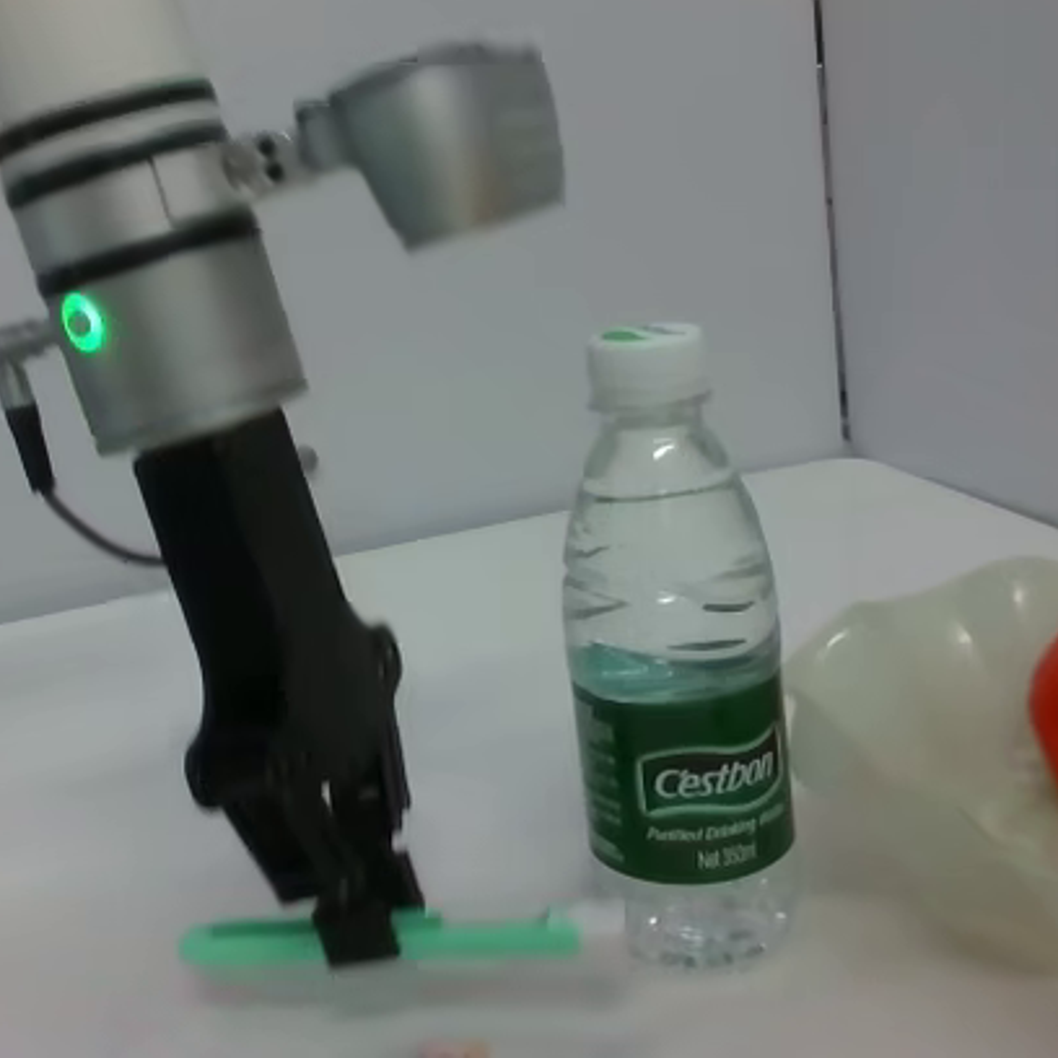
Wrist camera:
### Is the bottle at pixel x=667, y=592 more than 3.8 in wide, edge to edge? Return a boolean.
false

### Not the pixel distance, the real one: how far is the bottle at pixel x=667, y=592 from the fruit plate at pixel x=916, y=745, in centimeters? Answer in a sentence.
The actual distance between the bottle at pixel x=667, y=592 and the fruit plate at pixel x=916, y=745 is close to 15.2 cm.

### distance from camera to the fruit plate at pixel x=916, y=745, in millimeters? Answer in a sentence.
The estimated depth of the fruit plate at pixel x=916, y=745 from the camera is 523 mm.

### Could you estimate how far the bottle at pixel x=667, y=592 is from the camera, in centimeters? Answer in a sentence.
In camera coordinates, the bottle at pixel x=667, y=592 has a depth of 42.3 cm.

